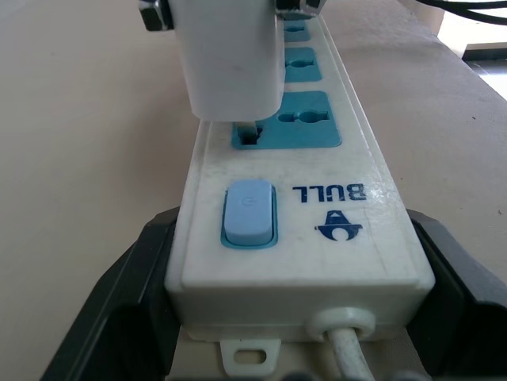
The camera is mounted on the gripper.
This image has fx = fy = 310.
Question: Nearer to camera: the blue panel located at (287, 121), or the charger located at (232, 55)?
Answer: the charger

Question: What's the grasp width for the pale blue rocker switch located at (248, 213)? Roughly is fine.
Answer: 1 cm

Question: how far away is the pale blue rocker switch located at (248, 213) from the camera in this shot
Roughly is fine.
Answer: 7 cm

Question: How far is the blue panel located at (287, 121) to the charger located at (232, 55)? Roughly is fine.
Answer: 4 cm

